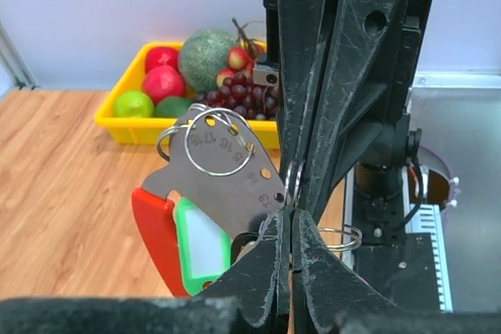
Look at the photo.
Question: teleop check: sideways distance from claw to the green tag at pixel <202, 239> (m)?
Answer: 0.035 m left

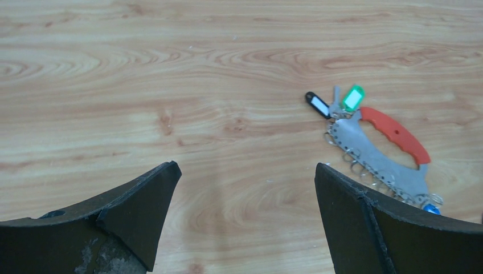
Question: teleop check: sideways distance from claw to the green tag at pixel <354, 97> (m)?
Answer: 0.155 m right

